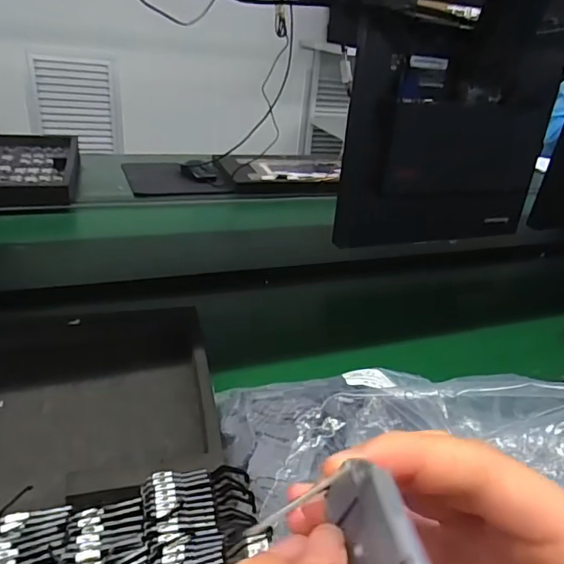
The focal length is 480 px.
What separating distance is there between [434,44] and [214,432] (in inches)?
21.61

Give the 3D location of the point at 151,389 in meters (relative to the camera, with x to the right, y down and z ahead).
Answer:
(-0.127, 0.106, 0.480)

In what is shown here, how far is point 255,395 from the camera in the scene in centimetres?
44.7

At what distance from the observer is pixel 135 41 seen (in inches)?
98.06

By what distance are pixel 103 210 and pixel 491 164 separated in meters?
0.724

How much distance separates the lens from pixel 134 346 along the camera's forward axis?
662 millimetres

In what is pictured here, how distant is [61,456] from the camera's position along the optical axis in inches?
16.19

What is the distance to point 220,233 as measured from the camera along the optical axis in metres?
1.013

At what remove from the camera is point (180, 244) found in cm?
102.6

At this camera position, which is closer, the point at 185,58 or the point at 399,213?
the point at 399,213

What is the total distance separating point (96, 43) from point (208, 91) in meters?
0.592

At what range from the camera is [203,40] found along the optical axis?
8.400ft

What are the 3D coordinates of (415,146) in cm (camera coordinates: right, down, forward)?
(19.1, -19.3, 68.2)

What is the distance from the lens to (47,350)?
0.627 m

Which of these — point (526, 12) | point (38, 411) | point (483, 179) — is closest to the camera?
point (38, 411)

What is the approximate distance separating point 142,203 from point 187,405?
611 millimetres

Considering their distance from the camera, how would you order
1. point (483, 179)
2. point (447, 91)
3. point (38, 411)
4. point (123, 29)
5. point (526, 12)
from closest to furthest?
point (38, 411) → point (526, 12) → point (447, 91) → point (483, 179) → point (123, 29)

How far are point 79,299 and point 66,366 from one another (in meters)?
0.093

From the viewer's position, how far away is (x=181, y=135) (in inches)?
110.42

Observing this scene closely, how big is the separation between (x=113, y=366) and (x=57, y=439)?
0.231 m

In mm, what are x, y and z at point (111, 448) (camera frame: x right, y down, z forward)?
(-146, 143, 419)

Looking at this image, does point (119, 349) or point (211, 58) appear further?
point (211, 58)

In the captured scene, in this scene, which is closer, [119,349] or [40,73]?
[119,349]
